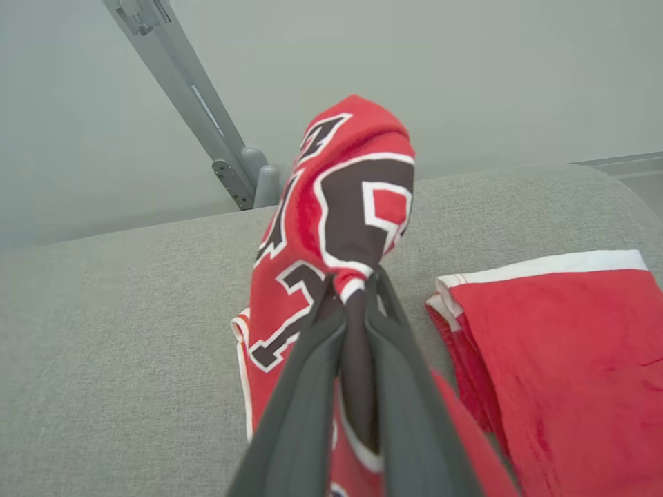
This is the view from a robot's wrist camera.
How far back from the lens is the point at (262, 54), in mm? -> Around 448 mm.
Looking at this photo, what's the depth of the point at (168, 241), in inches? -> Around 14 in.
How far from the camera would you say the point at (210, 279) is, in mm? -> Around 315 mm.
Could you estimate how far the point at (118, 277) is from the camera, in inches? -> Around 14 in.
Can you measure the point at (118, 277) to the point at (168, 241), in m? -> Around 0.06 m.
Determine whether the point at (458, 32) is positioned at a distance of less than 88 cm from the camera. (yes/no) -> Yes.
